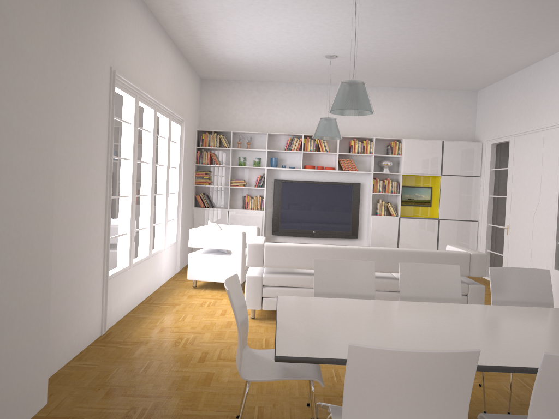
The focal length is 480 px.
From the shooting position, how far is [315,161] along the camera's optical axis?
30.7 ft

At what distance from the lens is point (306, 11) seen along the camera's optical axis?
5.56 meters

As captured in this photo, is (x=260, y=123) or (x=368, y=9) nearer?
(x=368, y=9)

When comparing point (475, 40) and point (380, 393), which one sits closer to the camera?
point (380, 393)

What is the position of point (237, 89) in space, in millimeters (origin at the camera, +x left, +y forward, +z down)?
(812, 9405, -2142)

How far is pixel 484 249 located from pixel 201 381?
6698 millimetres

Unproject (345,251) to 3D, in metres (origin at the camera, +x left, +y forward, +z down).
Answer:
(-0.72, 5.27, 0.56)

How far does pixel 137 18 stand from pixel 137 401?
392cm

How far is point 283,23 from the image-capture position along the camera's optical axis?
6.00 meters

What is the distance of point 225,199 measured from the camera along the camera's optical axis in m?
9.37

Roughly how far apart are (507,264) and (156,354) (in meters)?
6.04

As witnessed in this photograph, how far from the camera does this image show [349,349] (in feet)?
5.71

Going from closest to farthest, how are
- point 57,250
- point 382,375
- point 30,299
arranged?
point 382,375
point 30,299
point 57,250

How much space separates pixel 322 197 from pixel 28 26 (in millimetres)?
6997

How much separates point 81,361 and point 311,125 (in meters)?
6.56

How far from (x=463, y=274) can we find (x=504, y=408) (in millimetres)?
2047

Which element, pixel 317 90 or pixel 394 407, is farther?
pixel 317 90

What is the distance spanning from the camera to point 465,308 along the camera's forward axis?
3224 mm

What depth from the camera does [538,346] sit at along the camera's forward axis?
2465 millimetres

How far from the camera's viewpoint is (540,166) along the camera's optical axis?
22.9 ft

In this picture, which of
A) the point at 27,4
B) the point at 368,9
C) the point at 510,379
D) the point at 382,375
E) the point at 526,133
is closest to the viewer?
the point at 382,375

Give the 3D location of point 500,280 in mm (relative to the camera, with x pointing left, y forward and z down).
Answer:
(-1712, 3752, 631)

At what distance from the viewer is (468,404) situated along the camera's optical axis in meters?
1.81
